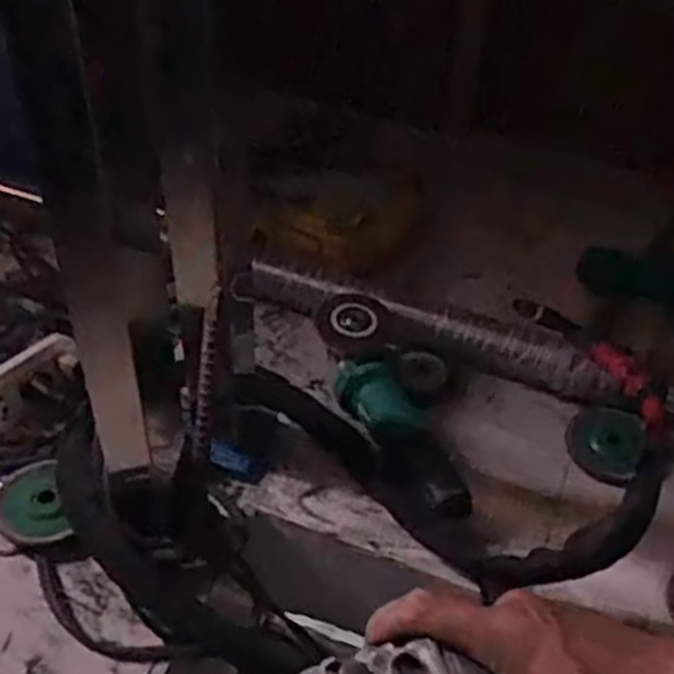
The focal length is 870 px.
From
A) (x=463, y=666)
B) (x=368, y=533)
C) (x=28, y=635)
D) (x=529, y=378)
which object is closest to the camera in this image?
(x=463, y=666)

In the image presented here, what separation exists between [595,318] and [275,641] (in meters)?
0.726

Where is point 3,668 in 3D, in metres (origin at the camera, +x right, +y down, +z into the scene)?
(-0.287, 0.286, 0.737)

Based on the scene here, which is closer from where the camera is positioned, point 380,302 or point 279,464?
point 279,464

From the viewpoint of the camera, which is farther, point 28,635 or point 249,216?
point 249,216

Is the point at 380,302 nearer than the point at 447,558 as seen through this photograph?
No

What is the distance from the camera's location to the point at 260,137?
1272mm

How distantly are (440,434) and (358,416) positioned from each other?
0.304ft

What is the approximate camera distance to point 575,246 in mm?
1232

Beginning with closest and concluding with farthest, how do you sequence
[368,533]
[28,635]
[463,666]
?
[463,666] < [28,635] < [368,533]

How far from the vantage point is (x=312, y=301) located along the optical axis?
1093 millimetres

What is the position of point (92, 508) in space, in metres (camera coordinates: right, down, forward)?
(-0.221, 0.155, 0.783)

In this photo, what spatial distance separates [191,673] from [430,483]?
0.946 ft

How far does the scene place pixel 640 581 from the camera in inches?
32.56

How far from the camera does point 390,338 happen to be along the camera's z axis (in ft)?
3.297

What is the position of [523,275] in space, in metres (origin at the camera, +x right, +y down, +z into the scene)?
(0.273, -0.090, 1.264)

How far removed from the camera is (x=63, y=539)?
800 millimetres

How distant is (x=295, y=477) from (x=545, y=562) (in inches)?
10.88

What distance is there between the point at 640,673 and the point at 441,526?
475mm

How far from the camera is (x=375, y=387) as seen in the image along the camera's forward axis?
0.941 metres

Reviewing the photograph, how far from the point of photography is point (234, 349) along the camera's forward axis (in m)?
0.940

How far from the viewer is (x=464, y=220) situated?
1249mm

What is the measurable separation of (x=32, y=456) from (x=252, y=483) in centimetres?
22.6
